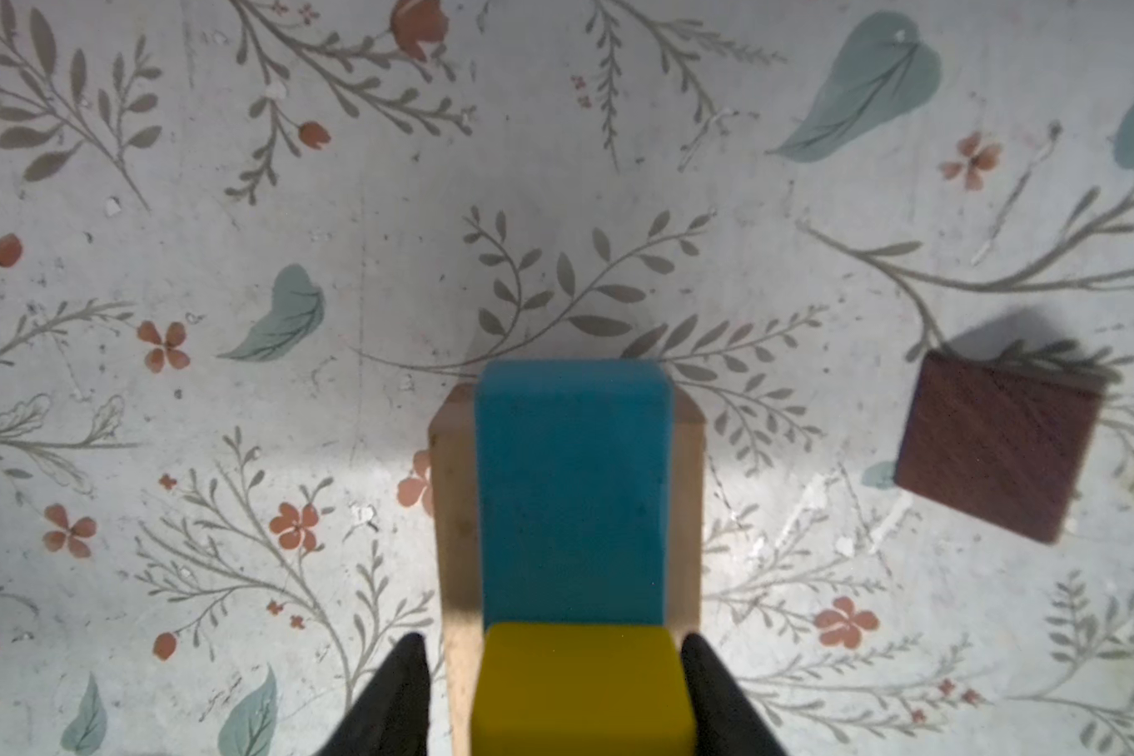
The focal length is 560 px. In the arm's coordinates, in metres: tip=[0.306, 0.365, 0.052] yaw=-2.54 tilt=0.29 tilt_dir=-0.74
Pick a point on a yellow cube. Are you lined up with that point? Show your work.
Yellow cube: pixel (584, 708)
Where the gripper would land: (546, 667)
Gap right in the image ≈ 0.006 m
Gap up in the image ≈ 0.009 m, ignoring height (the point only appears below the landing spot because of the viewpoint)
Image right, in the arm's axes = (cos(yaw), sin(yaw)) = (cos(-2.54), sin(-2.54)) = (-0.824, -0.566)
Image up, in the arm's axes = (-sin(yaw), cos(yaw)) = (0.566, -0.824)
Move = gap right · image right + gap up · image up = 0.006 · (-0.824, -0.566) + 0.009 · (0.566, -0.824) = (0.000, -0.011) m
New position = tip + move = (0.306, 0.365) + (0.000, -0.011) = (0.306, 0.354) m
Distance to move = √(0.000² + (-0.011)²) = 0.011 m
Lined up (within 0.02 m)? 0.011 < 0.02, so yes
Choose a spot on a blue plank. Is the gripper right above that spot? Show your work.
Blue plank: pixel (574, 421)
Where the gripper would land: (546, 667)
Gap right in the image ≈ 0.004 m
Gap up in the image ≈ 0.042 m
Image right, in the arm's axes = (cos(yaw), sin(yaw)) = (cos(-2.54), sin(-2.54)) = (-0.824, -0.566)
Image up, in the arm's axes = (-sin(yaw), cos(yaw)) = (0.566, -0.824)
Move = gap right · image right + gap up · image up = 0.004 · (-0.824, -0.566) + 0.042 · (0.566, -0.824) = (0.020, -0.037) m
New position = tip + move = (0.306, 0.365) + (0.020, -0.037) = (0.326, 0.328) m
Distance to move = √(0.020² + (-0.037)²) = 0.042 m
Lined up (within 0.02 m)? 0.042 ≥ 0.02, so no
